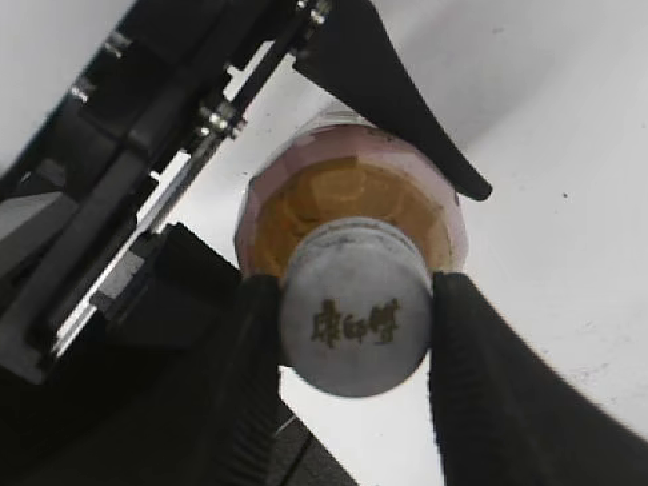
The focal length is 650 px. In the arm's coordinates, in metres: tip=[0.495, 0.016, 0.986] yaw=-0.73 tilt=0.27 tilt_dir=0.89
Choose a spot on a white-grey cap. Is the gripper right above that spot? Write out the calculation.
White-grey cap: pixel (356, 301)
Going straight down, the gripper lands at: (358, 325)
Error right in the picture ≈ 0.000 m
Error up in the picture ≈ 0.004 m
Picture right, in the arm's axes = (cos(yaw), sin(yaw)) = (cos(-0.73), sin(-0.73)) = (0.745, -0.667)
Picture up, in the arm's axes = (-sin(yaw), cos(yaw)) = (0.667, 0.745)
Move = error right · picture right + error up · picture up = 0.000 · (0.745, -0.667) + 0.004 · (0.667, 0.745) = (0.003, 0.003) m
New position = tip + move = (0.495, 0.016) + (0.003, 0.003) = (0.498, 0.019) m
Length of the move = √(0.003² + 0.003²) = 0.004 m
Lined up (within 0.02 m)? 0.004 < 0.02, so yes
